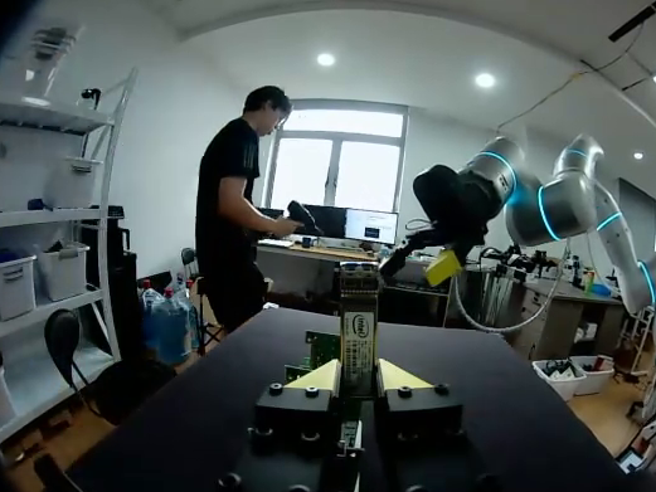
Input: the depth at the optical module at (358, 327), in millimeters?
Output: 115 mm from the camera.
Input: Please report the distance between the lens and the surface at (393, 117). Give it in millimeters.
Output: 2993 mm from the camera.
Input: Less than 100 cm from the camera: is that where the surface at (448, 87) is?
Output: No
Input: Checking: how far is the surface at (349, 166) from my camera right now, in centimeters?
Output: I'd say 318.4 cm.
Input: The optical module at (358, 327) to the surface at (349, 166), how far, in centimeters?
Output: About 324.4 cm, straight-line.
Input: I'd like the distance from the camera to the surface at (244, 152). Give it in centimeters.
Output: 86.6 cm, roughly.
